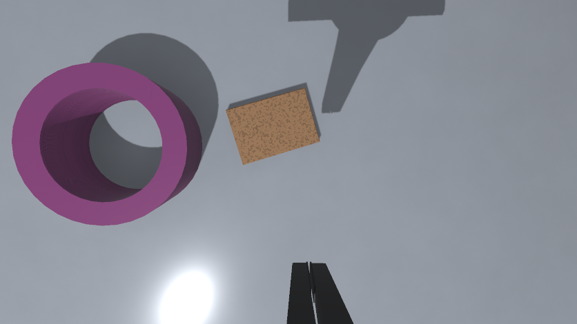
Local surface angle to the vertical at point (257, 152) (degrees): 90
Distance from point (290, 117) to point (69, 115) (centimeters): 16.3
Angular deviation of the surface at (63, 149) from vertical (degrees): 0
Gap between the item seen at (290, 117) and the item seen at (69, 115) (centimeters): 2.7
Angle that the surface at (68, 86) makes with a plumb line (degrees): 90
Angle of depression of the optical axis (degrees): 81
